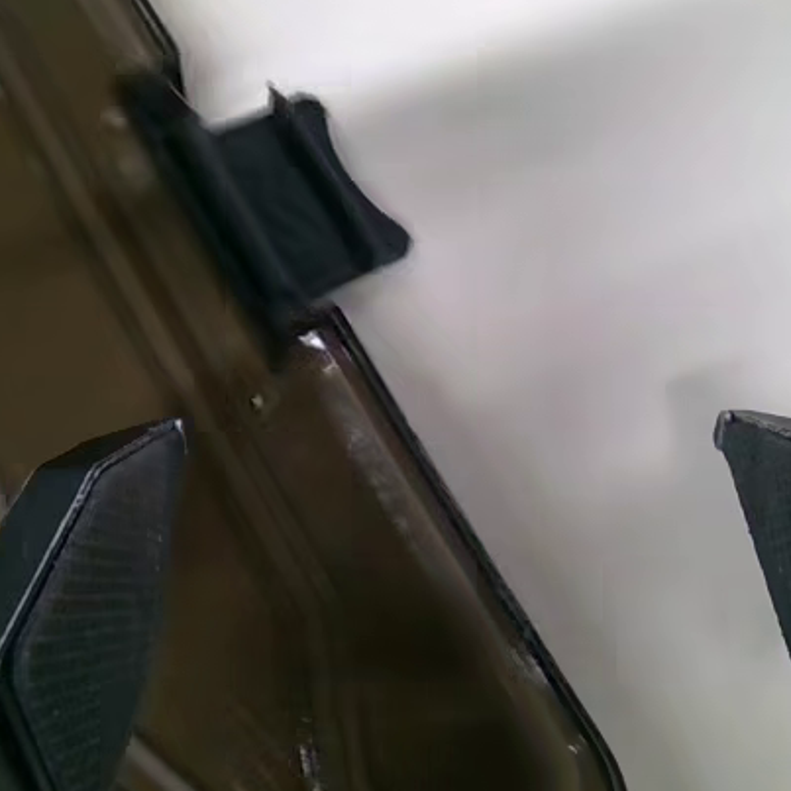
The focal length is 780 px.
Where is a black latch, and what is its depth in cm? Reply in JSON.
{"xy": [293, 232], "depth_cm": 12.2}
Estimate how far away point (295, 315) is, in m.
0.118
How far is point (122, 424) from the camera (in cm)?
11.3
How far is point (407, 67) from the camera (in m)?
0.135
